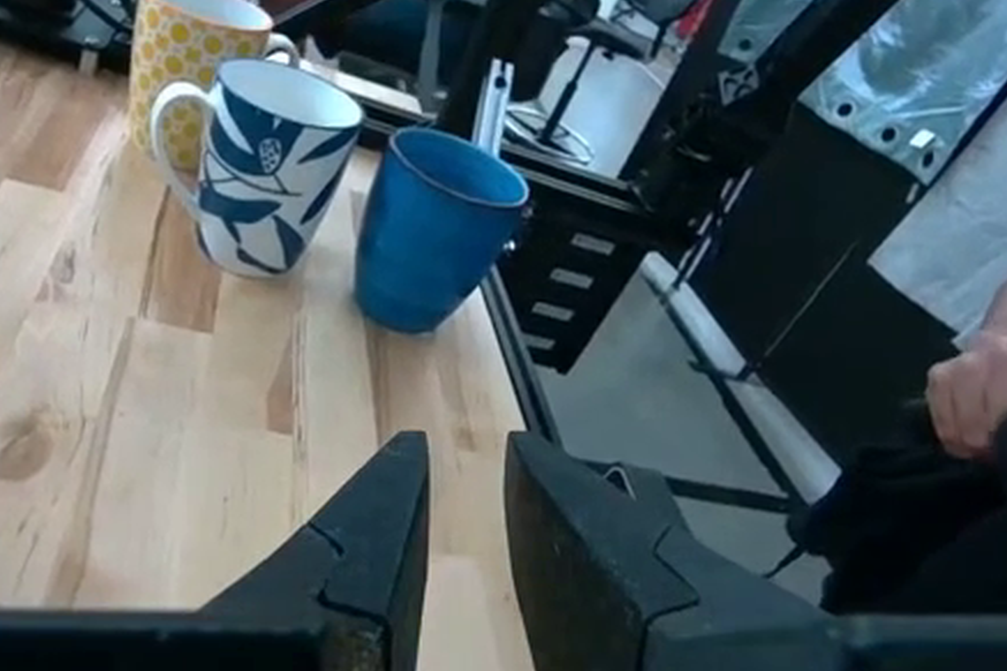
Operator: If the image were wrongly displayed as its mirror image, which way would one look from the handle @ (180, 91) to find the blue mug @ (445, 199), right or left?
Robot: Left
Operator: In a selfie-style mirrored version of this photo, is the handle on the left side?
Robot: No
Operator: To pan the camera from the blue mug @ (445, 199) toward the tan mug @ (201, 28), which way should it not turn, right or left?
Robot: Right
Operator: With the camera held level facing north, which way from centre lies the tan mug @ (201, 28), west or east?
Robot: West
